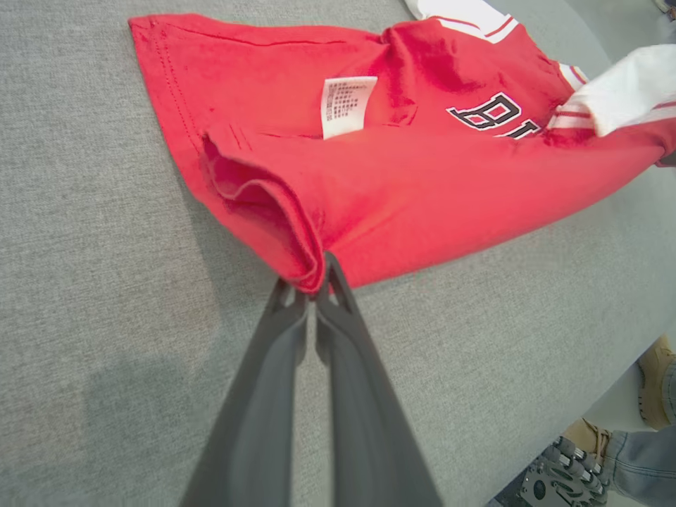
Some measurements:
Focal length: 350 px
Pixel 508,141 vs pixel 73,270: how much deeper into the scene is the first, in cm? 13
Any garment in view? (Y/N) Y
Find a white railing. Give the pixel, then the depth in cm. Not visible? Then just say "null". null
